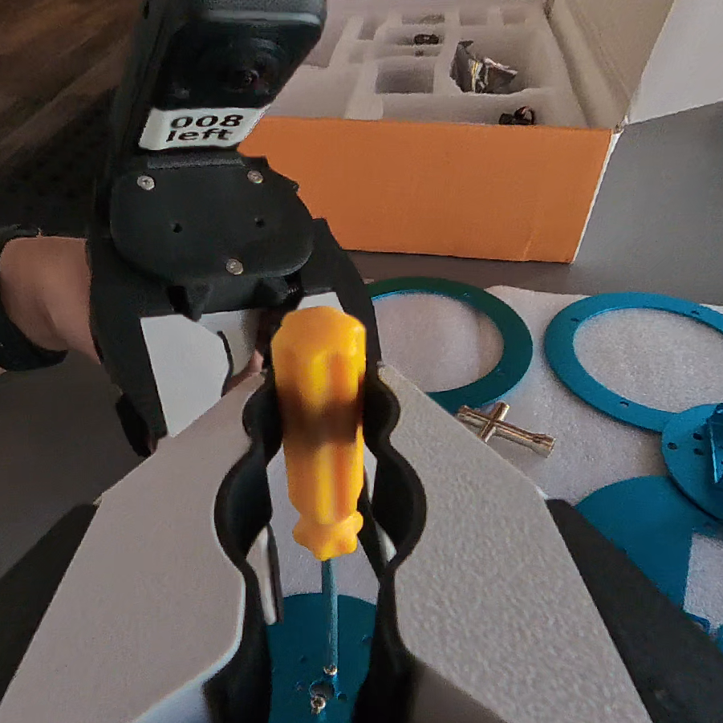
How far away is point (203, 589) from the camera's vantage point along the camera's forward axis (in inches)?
3.02

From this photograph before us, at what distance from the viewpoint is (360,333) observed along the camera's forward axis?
0.120 metres

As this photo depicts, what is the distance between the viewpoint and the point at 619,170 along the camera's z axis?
0.550 metres

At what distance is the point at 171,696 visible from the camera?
0.208ft

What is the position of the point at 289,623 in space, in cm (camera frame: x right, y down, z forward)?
(-2.7, 9.7, 22.6)

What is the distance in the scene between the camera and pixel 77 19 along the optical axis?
12.334 ft

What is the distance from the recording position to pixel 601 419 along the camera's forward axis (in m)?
0.320

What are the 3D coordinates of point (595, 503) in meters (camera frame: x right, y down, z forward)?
(0.099, 0.062, 0.278)

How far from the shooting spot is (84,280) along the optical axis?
25.8 centimetres

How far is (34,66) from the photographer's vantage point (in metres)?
3.138

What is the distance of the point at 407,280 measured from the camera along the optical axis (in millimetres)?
406

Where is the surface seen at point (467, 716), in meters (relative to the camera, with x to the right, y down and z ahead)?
(0.011, 0.037, 0.064)
